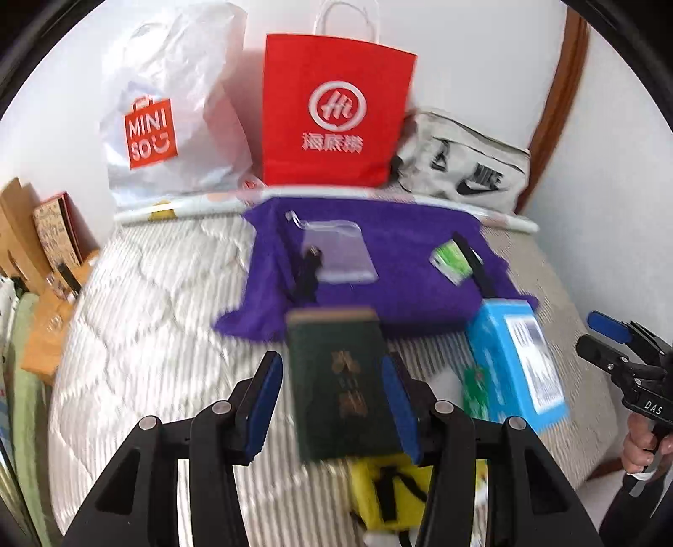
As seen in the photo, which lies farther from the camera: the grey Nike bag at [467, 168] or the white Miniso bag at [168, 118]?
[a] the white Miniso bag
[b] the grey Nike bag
b

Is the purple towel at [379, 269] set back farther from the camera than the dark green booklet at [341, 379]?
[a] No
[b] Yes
b

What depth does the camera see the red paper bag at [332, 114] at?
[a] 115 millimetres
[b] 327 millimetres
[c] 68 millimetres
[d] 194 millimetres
b

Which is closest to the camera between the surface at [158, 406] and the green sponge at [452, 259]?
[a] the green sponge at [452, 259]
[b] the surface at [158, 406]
b

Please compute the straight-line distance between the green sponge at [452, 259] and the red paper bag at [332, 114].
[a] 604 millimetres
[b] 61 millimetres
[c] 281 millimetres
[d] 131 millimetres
c

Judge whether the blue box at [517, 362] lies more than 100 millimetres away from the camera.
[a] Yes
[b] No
a

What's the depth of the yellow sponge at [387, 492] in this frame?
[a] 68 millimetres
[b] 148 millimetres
b

